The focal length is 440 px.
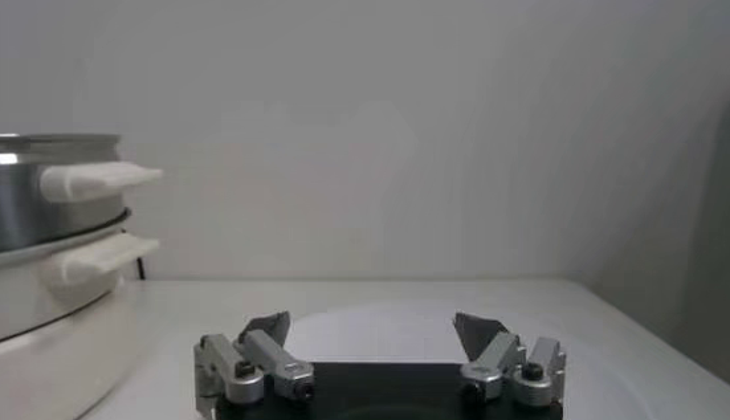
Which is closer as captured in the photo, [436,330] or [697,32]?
[436,330]

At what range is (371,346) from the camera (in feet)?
1.44

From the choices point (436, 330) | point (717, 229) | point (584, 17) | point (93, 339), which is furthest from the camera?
point (717, 229)

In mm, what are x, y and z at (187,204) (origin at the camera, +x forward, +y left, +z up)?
(635, 263, 8)

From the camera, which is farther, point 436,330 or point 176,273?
point 176,273

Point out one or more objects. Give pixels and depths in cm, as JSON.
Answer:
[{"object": "plate", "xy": [388, 338], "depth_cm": 44.9}]

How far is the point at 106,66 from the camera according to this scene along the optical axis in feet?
2.01

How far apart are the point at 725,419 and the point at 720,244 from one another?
0.43m

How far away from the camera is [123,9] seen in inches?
23.60

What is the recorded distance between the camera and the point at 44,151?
0.28 m

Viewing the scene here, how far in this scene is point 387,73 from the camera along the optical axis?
1.989 ft

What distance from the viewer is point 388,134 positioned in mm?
623

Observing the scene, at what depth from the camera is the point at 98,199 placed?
33.3 centimetres

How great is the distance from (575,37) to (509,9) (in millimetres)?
100

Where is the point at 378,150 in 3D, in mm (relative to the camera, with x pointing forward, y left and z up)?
(627, -18, 85)

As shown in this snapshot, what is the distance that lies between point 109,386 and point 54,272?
12.3cm

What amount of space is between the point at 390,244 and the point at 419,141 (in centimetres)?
15.8

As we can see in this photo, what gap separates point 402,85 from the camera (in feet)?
2.00
